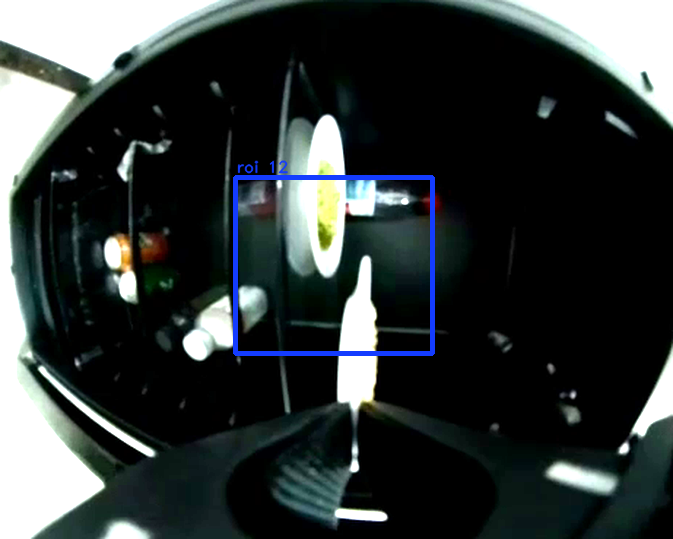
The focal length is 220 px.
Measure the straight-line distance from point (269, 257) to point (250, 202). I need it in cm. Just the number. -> 10.5
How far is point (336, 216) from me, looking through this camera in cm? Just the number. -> 23.8
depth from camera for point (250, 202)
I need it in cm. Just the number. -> 35.9
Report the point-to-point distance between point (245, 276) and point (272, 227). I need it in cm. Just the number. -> 10.8
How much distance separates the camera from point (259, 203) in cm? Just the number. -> 35.9
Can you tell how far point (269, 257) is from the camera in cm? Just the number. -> 40.6
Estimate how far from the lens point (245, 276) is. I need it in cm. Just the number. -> 41.3
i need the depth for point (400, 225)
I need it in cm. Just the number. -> 37.9
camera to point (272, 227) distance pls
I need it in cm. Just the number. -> 39.9
